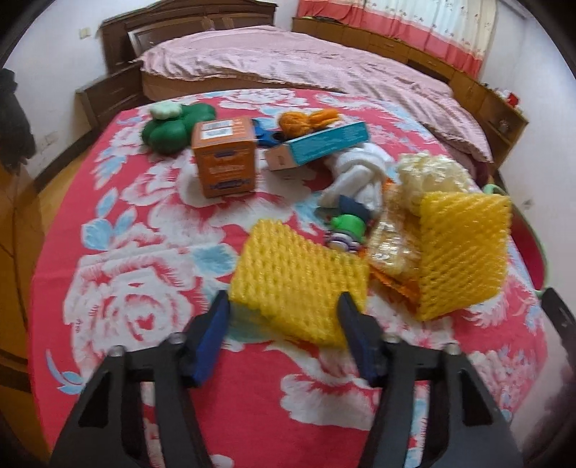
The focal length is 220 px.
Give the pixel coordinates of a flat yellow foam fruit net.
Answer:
(299, 281)

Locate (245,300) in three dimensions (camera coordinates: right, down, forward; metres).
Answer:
(-0.021, 0.032, 0.112)

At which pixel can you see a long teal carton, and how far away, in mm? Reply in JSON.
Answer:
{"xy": [320, 146], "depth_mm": 159}

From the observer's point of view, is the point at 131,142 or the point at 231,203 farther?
the point at 131,142

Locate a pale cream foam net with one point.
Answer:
[432, 173]

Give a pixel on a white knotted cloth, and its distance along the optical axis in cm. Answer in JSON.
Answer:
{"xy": [360, 173], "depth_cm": 15.6}

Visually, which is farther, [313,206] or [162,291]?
[313,206]

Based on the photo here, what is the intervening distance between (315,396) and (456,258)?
118 millimetres

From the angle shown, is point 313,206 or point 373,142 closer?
point 313,206

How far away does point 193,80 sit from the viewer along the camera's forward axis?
31.88 inches

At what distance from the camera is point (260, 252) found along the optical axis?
0.404 ft

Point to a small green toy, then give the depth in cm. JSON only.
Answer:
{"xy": [347, 227], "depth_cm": 14.3}

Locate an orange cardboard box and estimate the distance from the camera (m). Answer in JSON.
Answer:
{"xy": [225, 157], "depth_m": 0.142}

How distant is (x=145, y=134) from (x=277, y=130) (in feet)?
0.51

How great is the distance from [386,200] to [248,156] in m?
0.11

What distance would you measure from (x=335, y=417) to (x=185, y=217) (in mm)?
171

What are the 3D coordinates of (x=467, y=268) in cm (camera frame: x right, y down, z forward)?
(11.8, 2.0, 10.7)

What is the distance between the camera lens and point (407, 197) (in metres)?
0.14

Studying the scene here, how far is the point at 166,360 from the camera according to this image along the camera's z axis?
0.06 metres

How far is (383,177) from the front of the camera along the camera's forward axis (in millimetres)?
164

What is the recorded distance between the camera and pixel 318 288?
12.2 centimetres

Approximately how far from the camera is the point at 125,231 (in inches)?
5.74

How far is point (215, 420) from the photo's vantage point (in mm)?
87
